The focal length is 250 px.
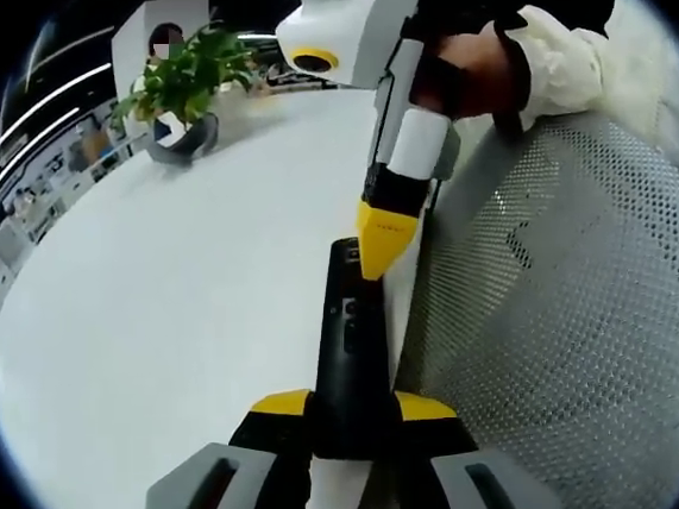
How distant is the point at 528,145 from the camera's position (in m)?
0.134

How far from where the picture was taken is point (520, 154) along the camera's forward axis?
0.464 ft

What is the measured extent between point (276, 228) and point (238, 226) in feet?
0.149

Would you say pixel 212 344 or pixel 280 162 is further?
pixel 280 162

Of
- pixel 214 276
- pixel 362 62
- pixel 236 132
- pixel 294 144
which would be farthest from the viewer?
pixel 236 132

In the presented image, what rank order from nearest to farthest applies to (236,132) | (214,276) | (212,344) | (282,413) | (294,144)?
(282,413) < (212,344) < (214,276) < (294,144) < (236,132)

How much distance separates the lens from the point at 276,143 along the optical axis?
44.5cm

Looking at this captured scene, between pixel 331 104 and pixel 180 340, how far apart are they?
2.785ft

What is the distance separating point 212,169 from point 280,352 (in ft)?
1.210

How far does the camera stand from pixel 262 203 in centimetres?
27.4

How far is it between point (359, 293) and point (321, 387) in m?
0.061

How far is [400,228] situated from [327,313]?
0.213 feet

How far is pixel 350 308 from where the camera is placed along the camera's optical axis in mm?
141

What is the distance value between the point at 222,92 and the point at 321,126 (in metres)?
0.249

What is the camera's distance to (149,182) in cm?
41.0

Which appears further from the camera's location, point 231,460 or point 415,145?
point 415,145

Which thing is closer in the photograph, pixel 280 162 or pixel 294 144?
pixel 280 162

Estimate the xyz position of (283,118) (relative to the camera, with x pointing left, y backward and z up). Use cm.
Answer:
(16.3, -62.7, 38.6)

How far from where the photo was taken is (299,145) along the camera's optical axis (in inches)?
16.42

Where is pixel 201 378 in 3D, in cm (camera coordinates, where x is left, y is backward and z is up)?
(9.0, -13.0, -7.8)

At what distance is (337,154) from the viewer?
37.1 centimetres

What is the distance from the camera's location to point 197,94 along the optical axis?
15.71 inches

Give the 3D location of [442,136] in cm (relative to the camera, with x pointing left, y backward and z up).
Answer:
(-3.9, -8.3, 4.6)
